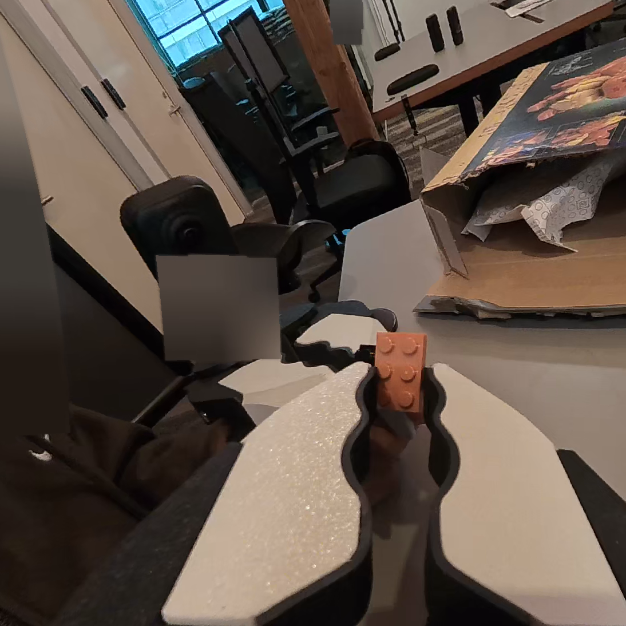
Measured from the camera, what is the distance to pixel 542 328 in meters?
0.314

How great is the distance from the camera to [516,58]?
1.482m

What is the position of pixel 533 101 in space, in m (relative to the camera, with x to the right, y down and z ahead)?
(0.219, -0.199, 0.456)

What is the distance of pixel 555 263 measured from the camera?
0.361 metres

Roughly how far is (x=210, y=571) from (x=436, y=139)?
4.037 m

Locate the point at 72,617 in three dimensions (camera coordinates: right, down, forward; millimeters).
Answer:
(-32, 42, 64)

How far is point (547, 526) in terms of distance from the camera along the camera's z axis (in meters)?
0.067

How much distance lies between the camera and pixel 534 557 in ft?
0.201

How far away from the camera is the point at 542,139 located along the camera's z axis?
37.6 cm

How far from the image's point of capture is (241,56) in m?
2.459

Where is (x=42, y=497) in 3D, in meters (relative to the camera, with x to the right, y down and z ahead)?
(-0.142, 0.103, 0.267)

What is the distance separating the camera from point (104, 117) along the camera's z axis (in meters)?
3.000

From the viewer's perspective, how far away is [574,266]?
34.7 cm
